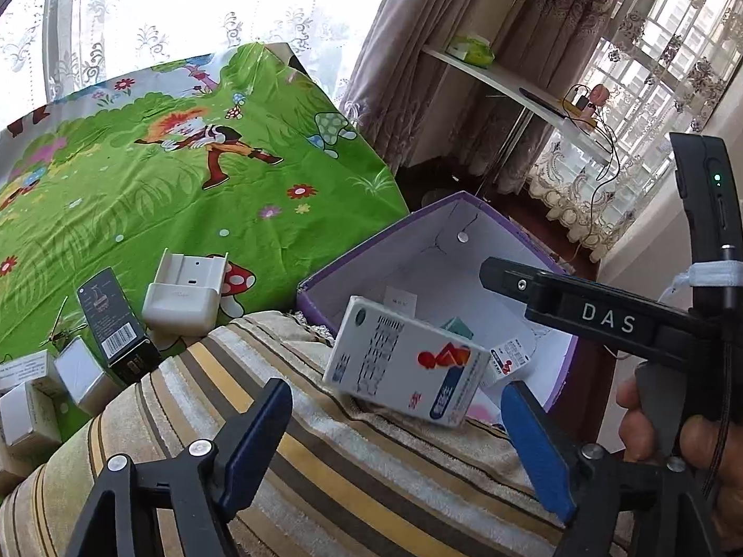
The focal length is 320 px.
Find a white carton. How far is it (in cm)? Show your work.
Location: (406, 360)
Opposite edges: (388, 407), (423, 321)
Span in the image = sqrt((423 - 388)^2 + (407 - 321)^2) = 93 px
True span ≈ 4.2 cm
Depth = focal length * true span / span in the image = 320 * 4.2 / 93 = 14.5 cm
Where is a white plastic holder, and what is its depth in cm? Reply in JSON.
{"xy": [183, 295], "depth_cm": 20.9}
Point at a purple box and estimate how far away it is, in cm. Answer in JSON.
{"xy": [348, 260], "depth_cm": 31.1}
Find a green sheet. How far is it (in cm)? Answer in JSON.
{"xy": [164, 195], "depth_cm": 28.7}
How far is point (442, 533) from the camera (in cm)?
9.8
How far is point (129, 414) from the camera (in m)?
0.119
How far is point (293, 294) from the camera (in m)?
0.276
